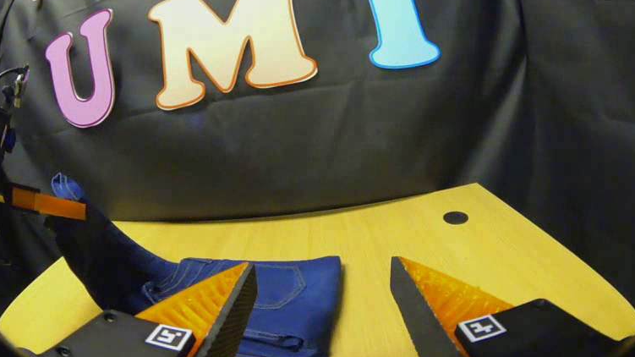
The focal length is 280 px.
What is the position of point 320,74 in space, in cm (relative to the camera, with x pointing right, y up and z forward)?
(0.7, 24.5, 52.5)

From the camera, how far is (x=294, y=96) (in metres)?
0.54

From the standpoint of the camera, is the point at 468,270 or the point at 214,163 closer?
the point at 468,270

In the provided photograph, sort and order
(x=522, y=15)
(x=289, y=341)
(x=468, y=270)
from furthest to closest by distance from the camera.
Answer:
(x=522, y=15)
(x=468, y=270)
(x=289, y=341)

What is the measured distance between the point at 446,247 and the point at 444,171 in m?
0.27

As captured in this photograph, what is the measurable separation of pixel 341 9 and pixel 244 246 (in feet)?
2.07

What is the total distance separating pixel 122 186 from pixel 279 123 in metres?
0.50

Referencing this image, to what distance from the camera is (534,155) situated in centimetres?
64.2

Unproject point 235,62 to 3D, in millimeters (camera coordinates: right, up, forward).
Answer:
(-176, 273, 497)

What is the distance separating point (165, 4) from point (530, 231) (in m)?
0.98

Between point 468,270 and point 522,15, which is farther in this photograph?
point 522,15

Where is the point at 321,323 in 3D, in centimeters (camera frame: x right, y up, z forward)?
(0.5, -22.0, 30.8)

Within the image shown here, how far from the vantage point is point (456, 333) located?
71mm

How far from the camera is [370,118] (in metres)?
0.57

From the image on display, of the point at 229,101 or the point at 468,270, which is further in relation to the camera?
the point at 229,101

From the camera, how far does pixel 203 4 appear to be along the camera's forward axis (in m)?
0.44

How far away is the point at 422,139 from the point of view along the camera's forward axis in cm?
59.5

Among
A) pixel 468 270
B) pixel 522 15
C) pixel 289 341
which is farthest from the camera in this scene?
pixel 522 15

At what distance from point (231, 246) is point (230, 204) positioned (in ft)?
0.43

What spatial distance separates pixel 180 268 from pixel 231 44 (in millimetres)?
527

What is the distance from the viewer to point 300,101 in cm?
54.2

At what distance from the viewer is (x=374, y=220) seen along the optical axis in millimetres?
594

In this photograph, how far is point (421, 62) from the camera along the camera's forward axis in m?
0.52
